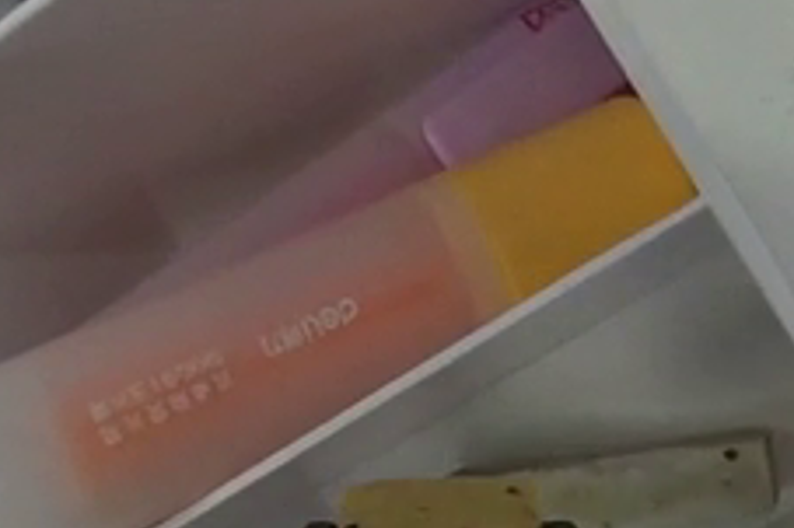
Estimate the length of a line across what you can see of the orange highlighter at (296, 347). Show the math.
Real size ≈ 2.1 cm
Edges: (254, 256), (327, 415)
Apparent size = √((327 − 254)² + (415 − 256)²) = 175 px
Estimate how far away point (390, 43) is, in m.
0.187
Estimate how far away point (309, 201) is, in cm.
18.7
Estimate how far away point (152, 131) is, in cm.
17.1
